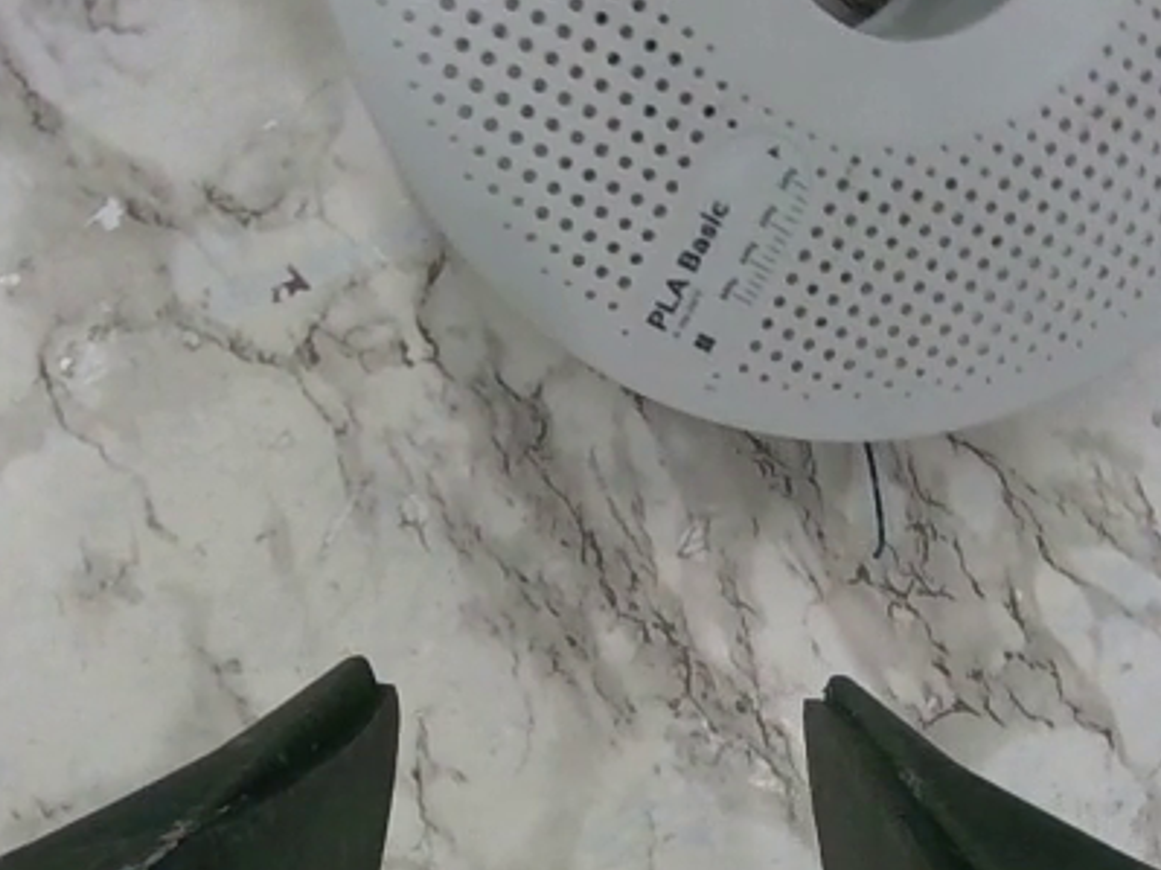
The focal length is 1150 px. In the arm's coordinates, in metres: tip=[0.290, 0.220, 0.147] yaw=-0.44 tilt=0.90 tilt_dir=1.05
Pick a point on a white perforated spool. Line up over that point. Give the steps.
White perforated spool: at (795, 225)
Where the gripper would land: (571, 651)
Error right in the picture ≈ 0.039 m
Error up in the picture ≈ 0.078 m
Picture right, in the arm's axes = (cos(yaw), sin(yaw)) = (cos(-0.44), sin(-0.44)) = (0.905, -0.426)
Picture up, in the arm's axes = (-sin(yaw), cos(yaw)) = (0.426, 0.905)
Move = error right × picture right + error up × picture up = 0.039 × (0.905, -0.426) + 0.078 × (0.426, 0.905) = (0.069, 0.054) m
Goal = tip + move = (0.290, 0.220) + (0.069, 0.054) = (0.359, 0.274) m
Distance to move = √(0.069² + 0.054²) = 0.088 m
Already lined up (within 0.02 m)? 0.088 ≥ 0.02, so no
